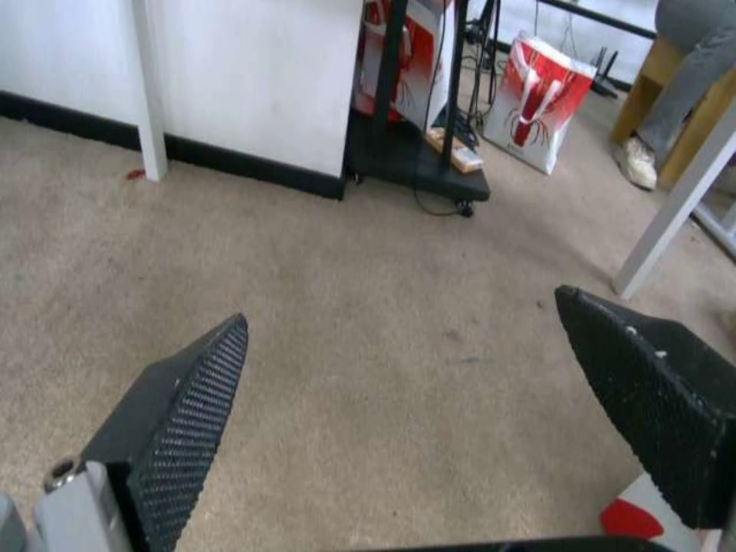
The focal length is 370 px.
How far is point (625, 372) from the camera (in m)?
0.086
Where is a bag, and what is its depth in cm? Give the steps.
Position in the image: (545, 85)
Endpoints: (499, 86), (570, 118)
Size in pixels = √((570 − 499)² + (118 − 86)²) = 78 px
Actual size ≈ 26.8 cm
Depth = focal length × actual size ÷ size in pixels = 370 × 26.8 ÷ 78 = 127.1 cm
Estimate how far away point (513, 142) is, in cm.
143.6
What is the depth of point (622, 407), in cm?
8.8
